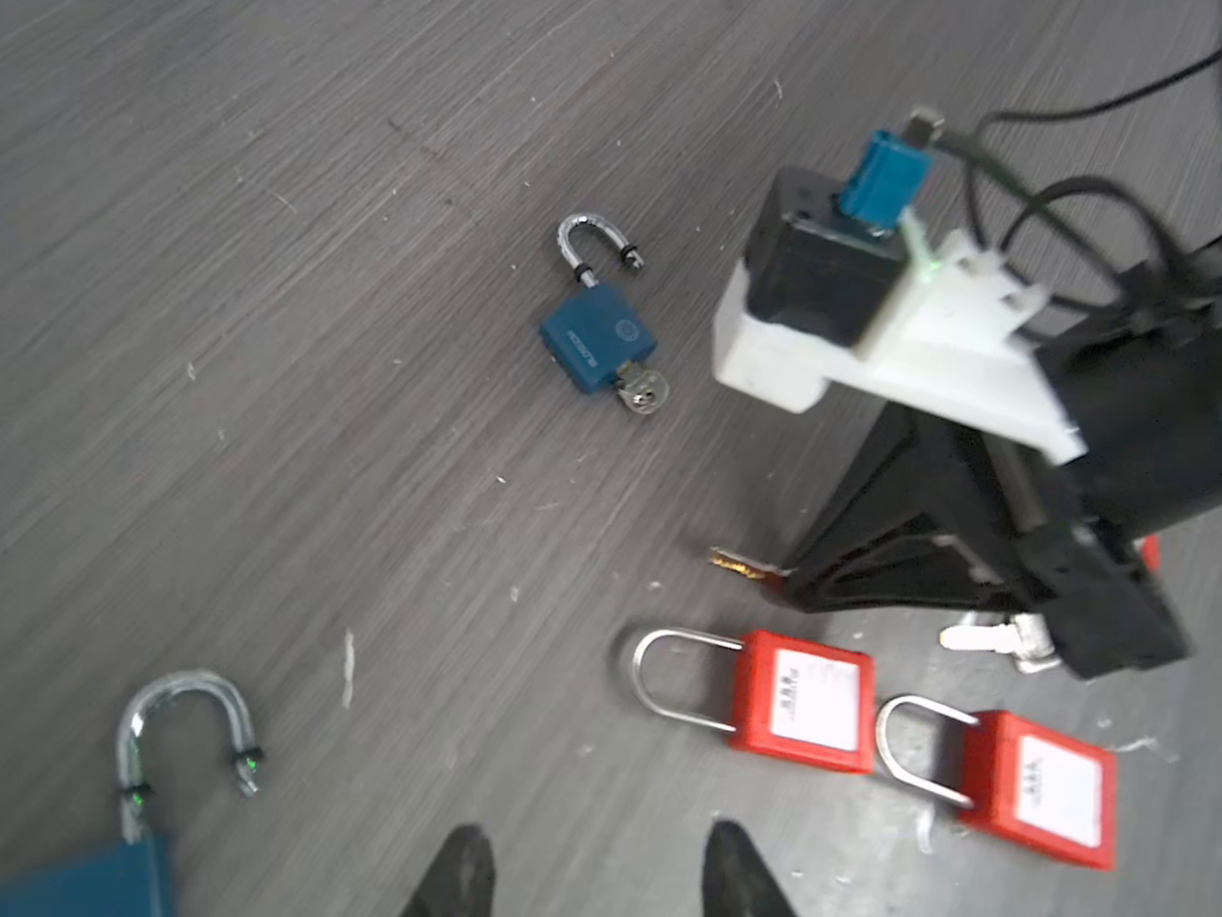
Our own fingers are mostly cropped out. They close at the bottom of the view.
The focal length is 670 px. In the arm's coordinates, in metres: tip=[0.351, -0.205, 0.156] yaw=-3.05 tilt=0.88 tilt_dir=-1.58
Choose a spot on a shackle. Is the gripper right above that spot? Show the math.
Shackle: pixel (188, 681)
Spot straight below the gripper: (532, 826)
Error right in the image: about -0.115 m
Error up in the image: about 0.043 m
Image right, in the arm's axes = (cos(yaw), sin(yaw)) = (cos(-3.05), sin(-3.05)) = (-0.996, -0.091)
Image up, in the arm's axes = (-sin(yaw), cos(yaw)) = (0.091, -0.996)
Move = error right * image right + error up * image up = -0.115 * (-0.996, -0.091) + 0.043 * (0.091, -0.996) = (0.118, -0.032) m
New position = tip + move = (0.351, -0.205) + (0.118, -0.032) = (0.469, -0.237) m
Length of the move = sqrt(0.118^2 + (-0.032)^2) = 0.122 m
Lined up (within 0.02 m)? 0.122 >= 0.02, so no
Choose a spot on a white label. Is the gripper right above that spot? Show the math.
White label: pixel (817, 686)
Spot straight below the gripper: (532, 826)
Error right in the image: about 0.097 m
Error up in the image: about 0.041 m
Image right, in the arm's axes = (cos(yaw), sin(yaw)) = (cos(-3.05), sin(-3.05)) = (-0.996, -0.091)
Image up, in the arm's axes = (-sin(yaw), cos(yaw)) = (0.091, -0.996)
Move = error right * image right + error up * image up = 0.097 * (-0.996, -0.091) + 0.041 * (0.091, -0.996) = (-0.093, -0.050) m
New position = tip + move = (0.351, -0.205) + (-0.093, -0.050) = (0.258, -0.255) m
Length of the move = sqrt((-0.093)^2 + (-0.050)^2) = 0.106 m
Lined up (within 0.02 m)? 0.106 >= 0.02, so no
